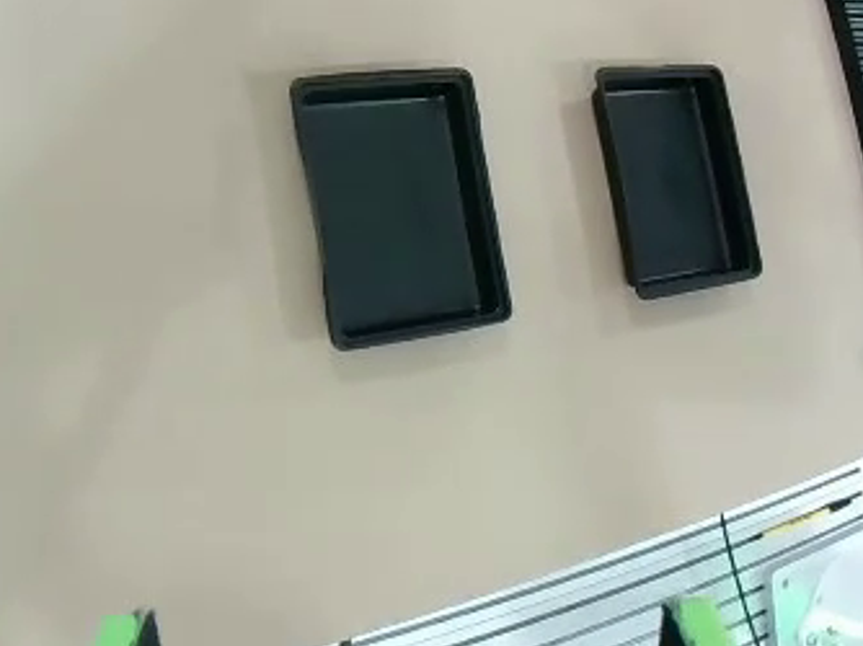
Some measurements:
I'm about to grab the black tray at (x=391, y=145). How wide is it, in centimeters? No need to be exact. 13 centimeters
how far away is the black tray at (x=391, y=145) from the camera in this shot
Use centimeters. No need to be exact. 67 centimeters
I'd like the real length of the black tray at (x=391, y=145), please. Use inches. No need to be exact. 7 inches
